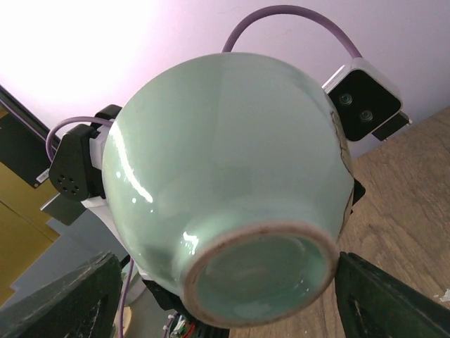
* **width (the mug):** 9.4 cm
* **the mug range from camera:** 8.3 cm
